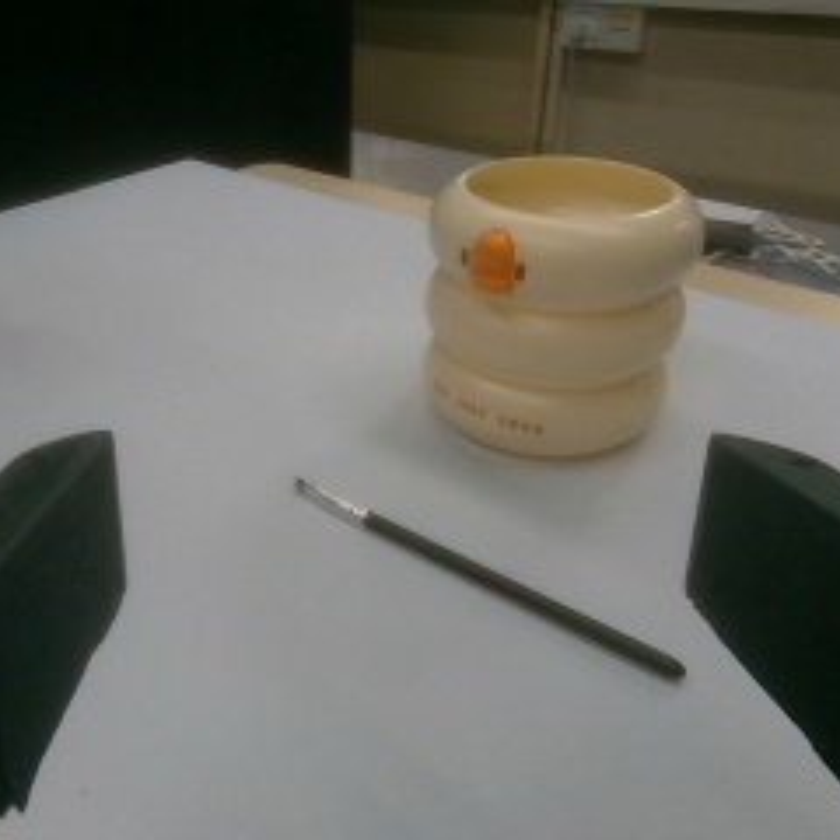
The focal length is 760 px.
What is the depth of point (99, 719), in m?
0.217
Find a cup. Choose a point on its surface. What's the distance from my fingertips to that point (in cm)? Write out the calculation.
Where the fingertips would meet: at (394, 464), depth ~ 11.2 cm
Cup: at (561, 302), depth ~ 26.8 cm
Forward = object depth - fingertip depth = 26.8 - 11.2 = 15.6 cm
Right of the fingertips ~ 7.1 cm
Down from the fingertips ~ -4.8 cm
Straight-line distance = sqrt(forward**2 + right**2 + down**2) = sqrt(15.6**2 + 7.1**2 + (-4.8)**2) = 17.8 cm
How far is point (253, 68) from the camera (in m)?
1.258
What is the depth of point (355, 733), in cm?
21.2
